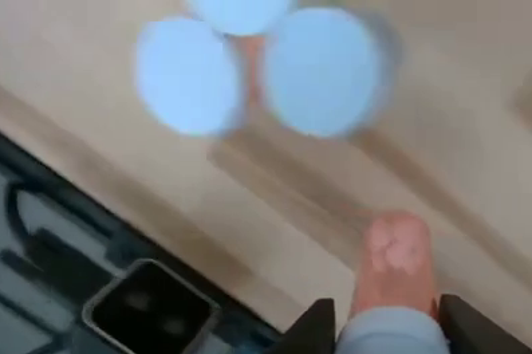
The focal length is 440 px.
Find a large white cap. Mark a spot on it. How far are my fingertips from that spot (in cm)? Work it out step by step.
Where the fingertips would meet: pixel (368, 317), depth ≈ 10.9 cm
Large white cap: pixel (327, 62), depth ≈ 9.6 cm
Forward = object depth − fingertip depth = 9.6 − 10.9 = -1.3 cm
Right of the fingertips ≈ -1.0 cm
Down from the fingertips ≈ -5.8 cm
Straight-line distance = √(forward² + right² + down²) = √((-1.3)² + (-1.0)² + (-5.8)²) = 6.0 cm
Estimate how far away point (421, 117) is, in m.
0.16
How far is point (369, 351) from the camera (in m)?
0.08
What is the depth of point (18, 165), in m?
0.20
